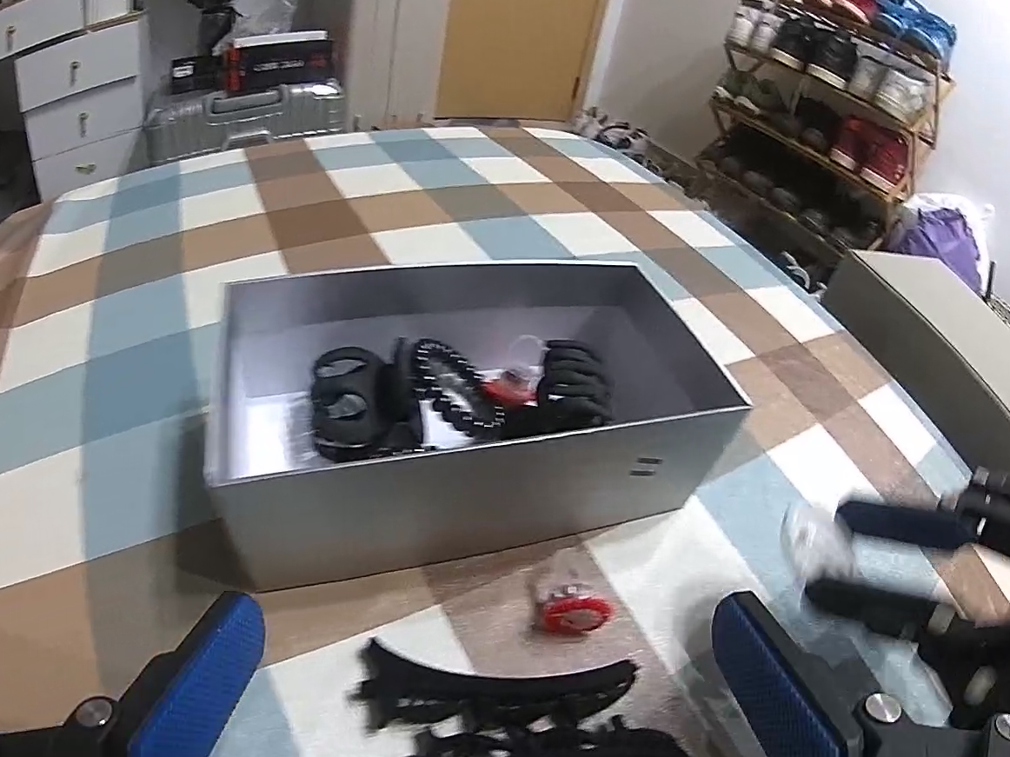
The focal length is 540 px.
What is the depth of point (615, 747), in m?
0.15
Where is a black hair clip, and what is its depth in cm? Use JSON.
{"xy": [514, 713], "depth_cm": 15.6}
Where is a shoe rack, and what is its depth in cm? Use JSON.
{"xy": [827, 89], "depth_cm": 99.0}
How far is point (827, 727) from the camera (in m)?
0.06
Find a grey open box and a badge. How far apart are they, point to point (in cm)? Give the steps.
Grey open box: pixel (453, 498), depth ≈ 16.3 cm
Badge: pixel (813, 541), depth ≈ 15.9 cm
Gap across the image ≈ 12.5 cm
Depth gap = 16.3 - 15.9 = 0.4 cm
Distance = √(gap across the image² + depth gap²) = √(12.5² + 0.4²) = 12.5 cm
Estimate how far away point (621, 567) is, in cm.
20.4
